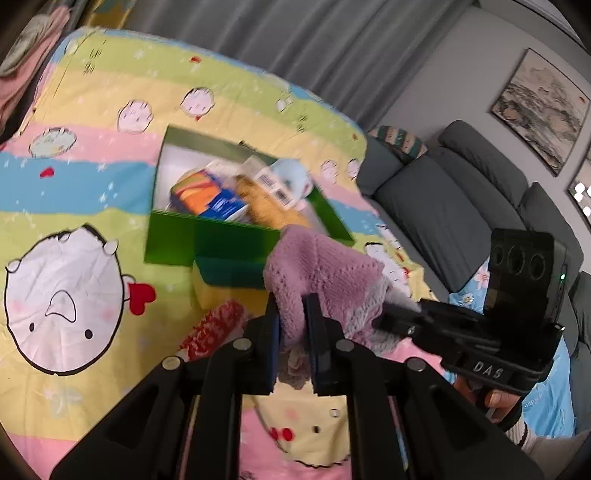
**Which is farther from the spot the photo was taken from, pixel (320, 428) or the grey sofa seen at (447, 213)? Use a full sentence.**
Between pixel (320, 428) and the grey sofa seen at (447, 213), the one lying at greater depth is the grey sofa seen at (447, 213).

**Of the two, pixel (424, 108) and the purple cloth seen at (327, 270), which one is farther back? Use a full sentence.**
Comparing how far pixel (424, 108) and the purple cloth seen at (327, 270) are from the camera, the farther is pixel (424, 108).

**Pixel (388, 236) further away than pixel (399, 98)? Reply YES or NO.**
NO

**Is pixel (317, 367) farther from the camera than pixel (289, 369)? Reply YES or NO.**
NO

**depth of pixel (432, 156)
Answer in centimetres. Tell me briefly.**
From the lens, pixel (432, 156) is about 100.1 centimeters away.

